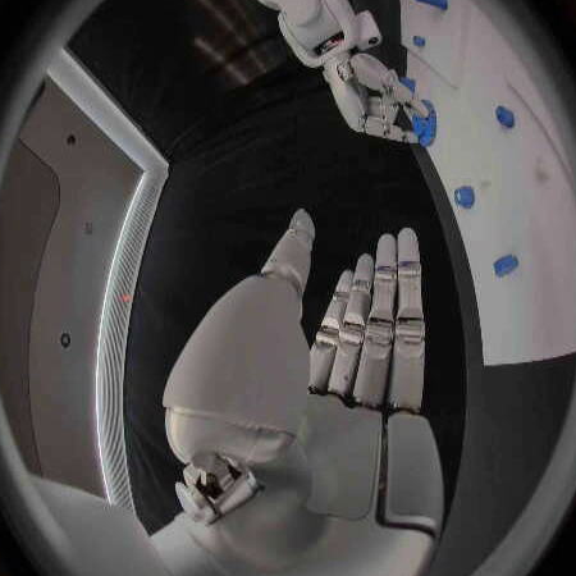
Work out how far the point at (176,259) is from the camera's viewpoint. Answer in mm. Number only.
938
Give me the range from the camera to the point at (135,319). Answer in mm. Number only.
973
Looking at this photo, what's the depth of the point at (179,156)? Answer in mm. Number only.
1285
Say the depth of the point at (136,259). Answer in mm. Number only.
1120
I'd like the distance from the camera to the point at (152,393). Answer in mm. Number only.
755
